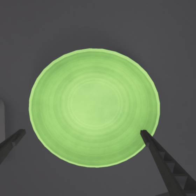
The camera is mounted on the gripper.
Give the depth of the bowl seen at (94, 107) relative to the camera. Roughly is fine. 23 centimetres
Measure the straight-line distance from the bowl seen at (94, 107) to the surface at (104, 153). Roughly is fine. 8 centimetres
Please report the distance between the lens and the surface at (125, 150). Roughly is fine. 22 centimetres
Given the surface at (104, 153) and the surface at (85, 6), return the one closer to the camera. The surface at (85, 6)
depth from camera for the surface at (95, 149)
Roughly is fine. 24 centimetres
